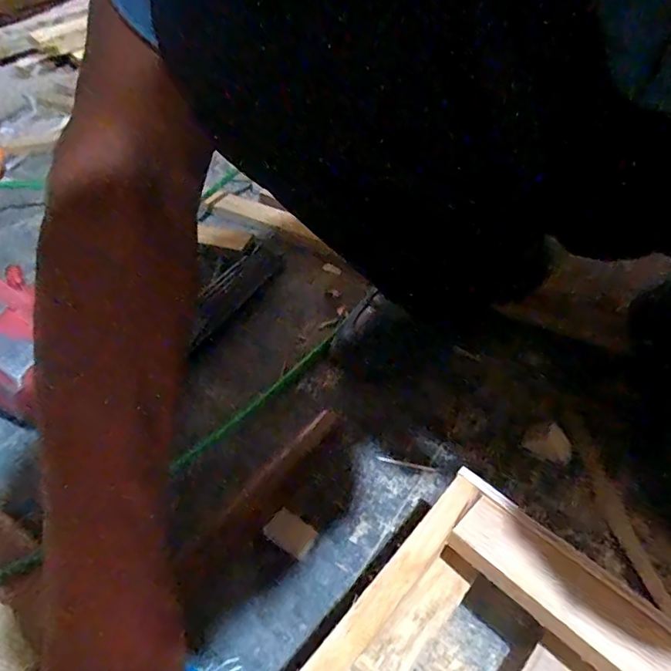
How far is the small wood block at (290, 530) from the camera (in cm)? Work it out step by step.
Opposite edges: (270, 519), (310, 549)
True size ≈ 3.8 cm
Size in pixels = √((310 − 270)² + (549 − 519)²) = 50 px
Focal length ≈ 520 px
Distance from the camera = focal length × true size / size in pixels = 520 × 3.8 / 50 = 39.5 cm
